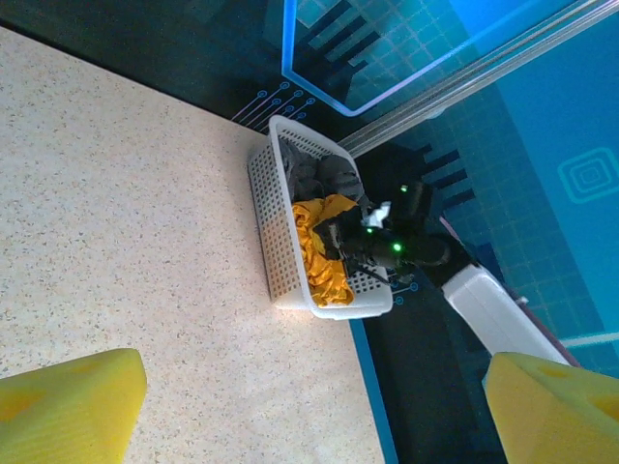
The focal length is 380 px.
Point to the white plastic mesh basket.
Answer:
(274, 227)

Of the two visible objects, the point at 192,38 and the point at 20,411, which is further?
the point at 192,38

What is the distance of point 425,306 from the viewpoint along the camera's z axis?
737 mm

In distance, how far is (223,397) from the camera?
0.482m

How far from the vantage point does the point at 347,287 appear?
0.633m

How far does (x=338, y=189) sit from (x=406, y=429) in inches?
19.14

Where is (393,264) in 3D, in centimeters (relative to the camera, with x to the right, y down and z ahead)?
(11.5, 4.5, 51.6)

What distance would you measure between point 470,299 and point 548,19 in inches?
20.46

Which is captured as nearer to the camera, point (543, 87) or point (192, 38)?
point (192, 38)

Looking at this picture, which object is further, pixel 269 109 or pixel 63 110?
pixel 269 109

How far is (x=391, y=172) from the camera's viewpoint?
81.4 cm

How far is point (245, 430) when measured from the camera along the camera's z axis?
489mm

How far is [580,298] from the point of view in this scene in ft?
1.915

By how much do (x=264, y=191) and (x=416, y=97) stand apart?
378 mm

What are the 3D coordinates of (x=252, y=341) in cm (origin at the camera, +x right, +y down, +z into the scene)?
(-8.3, 16.2, 55.4)

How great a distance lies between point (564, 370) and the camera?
0.255 feet

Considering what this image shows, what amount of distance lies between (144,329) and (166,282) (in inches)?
2.58

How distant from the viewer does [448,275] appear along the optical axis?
45.1cm
